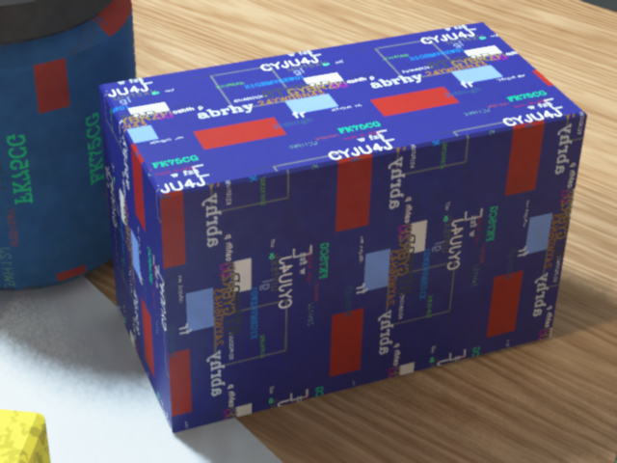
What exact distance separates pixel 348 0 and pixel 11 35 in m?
0.267

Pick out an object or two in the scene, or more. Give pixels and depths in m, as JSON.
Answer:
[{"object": "box", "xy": [335, 216], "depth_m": 0.345}]

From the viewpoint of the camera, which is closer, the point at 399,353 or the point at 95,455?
the point at 95,455

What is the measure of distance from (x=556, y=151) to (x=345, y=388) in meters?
0.092

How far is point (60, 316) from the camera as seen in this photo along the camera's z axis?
0.409m

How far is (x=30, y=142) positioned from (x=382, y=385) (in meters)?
0.127

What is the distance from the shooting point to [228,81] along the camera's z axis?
36.9 centimetres

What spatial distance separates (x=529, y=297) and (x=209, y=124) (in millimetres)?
114

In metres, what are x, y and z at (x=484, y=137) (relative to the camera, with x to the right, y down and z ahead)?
(0.048, -0.025, 0.349)

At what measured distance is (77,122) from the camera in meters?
0.388

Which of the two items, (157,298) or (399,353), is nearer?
(157,298)

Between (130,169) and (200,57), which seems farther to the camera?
(200,57)

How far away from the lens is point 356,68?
1.237 ft

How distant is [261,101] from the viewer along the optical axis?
36.0cm

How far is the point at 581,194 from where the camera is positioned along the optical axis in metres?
0.474

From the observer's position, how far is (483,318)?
0.389m

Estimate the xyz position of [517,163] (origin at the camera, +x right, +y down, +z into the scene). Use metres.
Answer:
(0.058, -0.019, 0.359)

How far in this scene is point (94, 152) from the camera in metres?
0.399
